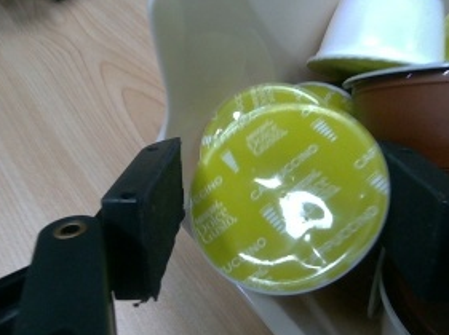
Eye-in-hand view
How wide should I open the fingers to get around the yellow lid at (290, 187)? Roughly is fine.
5 cm
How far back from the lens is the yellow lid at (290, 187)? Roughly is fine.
9 cm
